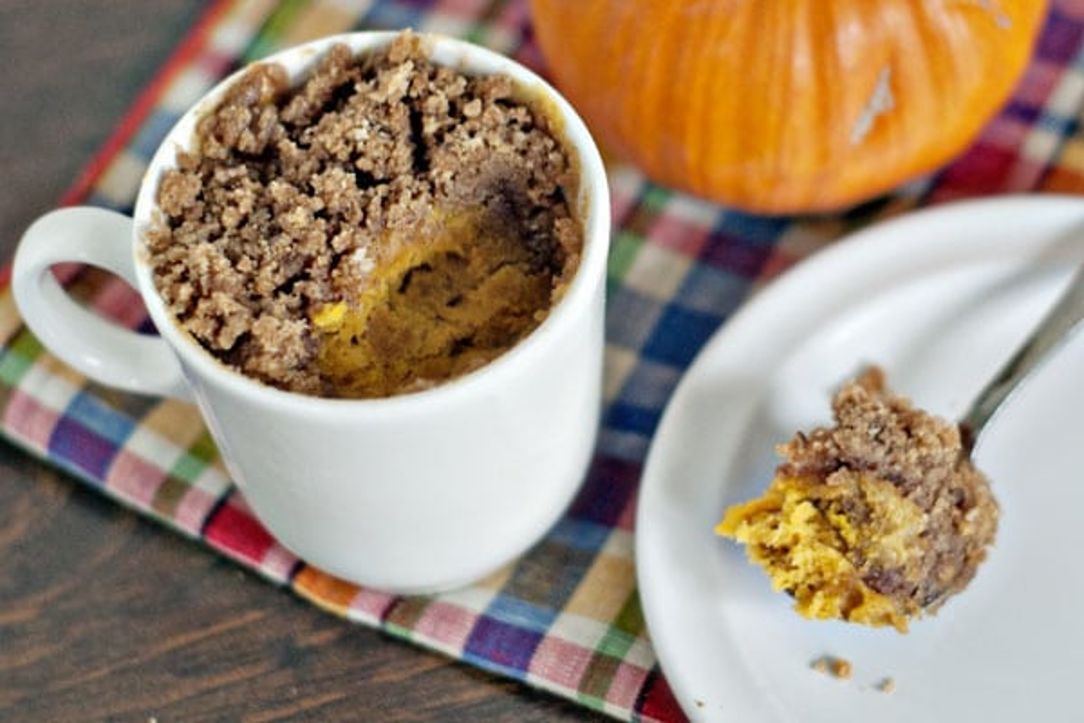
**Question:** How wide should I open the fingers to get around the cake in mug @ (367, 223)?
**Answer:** 7.5 centimetres

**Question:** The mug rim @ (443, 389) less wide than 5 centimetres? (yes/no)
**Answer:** No

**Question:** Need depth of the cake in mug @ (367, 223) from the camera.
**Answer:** 37.0 centimetres

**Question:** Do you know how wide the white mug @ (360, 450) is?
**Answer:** 9.5 centimetres

